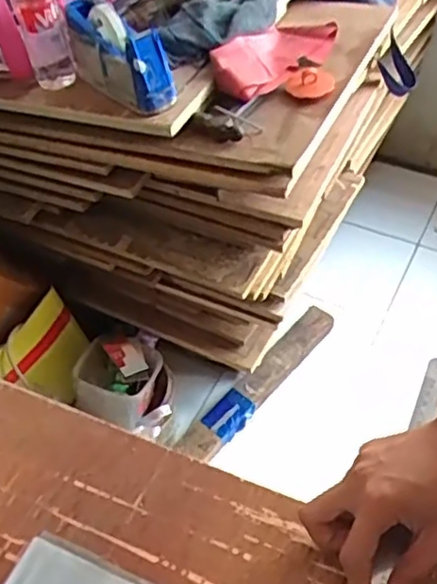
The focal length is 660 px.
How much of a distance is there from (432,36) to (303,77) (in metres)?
0.740

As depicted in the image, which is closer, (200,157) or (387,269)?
(200,157)

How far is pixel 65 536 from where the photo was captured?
18.11 inches

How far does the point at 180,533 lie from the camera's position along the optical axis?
18.11 inches

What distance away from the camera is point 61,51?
1.022 meters

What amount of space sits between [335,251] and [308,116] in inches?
28.27

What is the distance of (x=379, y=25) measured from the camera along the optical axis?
1120mm

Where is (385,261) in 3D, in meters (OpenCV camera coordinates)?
(0.434, -0.077, 1.718)

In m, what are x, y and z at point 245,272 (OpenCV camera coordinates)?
(0.045, -0.030, 1.083)

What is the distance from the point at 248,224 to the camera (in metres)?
1.059

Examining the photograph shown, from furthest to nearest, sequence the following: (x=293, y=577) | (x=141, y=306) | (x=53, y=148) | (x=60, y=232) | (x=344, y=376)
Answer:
(x=344, y=376) > (x=141, y=306) > (x=60, y=232) > (x=53, y=148) > (x=293, y=577)

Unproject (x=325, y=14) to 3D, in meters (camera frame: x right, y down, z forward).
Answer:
(0.174, -0.449, 1.108)

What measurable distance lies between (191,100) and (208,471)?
0.618m

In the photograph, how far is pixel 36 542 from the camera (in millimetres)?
451

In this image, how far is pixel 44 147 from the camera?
1068mm

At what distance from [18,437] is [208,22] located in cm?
72.0

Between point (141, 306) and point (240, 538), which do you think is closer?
point (240, 538)

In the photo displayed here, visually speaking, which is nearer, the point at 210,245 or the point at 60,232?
the point at 210,245

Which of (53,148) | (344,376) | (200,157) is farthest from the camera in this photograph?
(344,376)

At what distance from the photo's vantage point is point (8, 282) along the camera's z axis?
122.8 centimetres

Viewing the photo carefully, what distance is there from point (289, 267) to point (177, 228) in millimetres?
213

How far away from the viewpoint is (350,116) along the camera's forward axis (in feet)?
3.683

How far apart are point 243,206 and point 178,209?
11.9 centimetres
